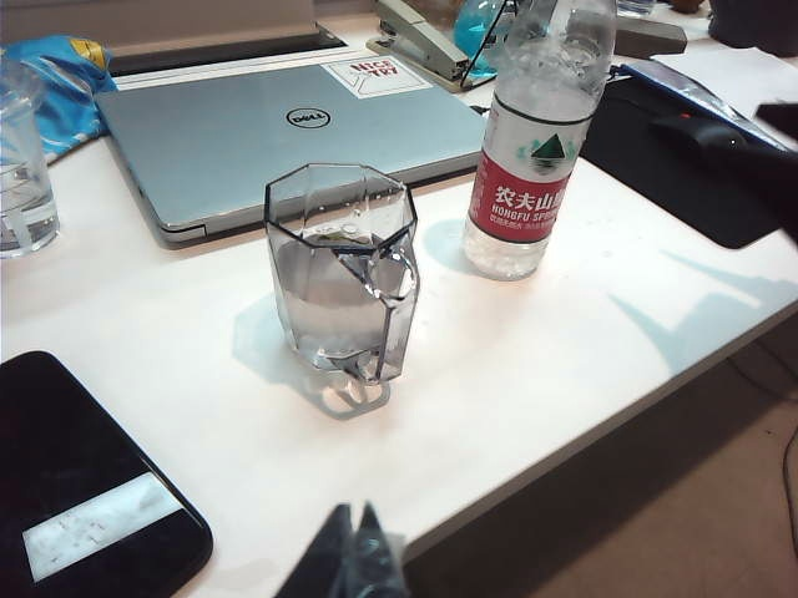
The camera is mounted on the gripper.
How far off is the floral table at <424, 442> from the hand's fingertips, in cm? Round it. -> I can't spot any floral table.
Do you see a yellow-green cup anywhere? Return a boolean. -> false
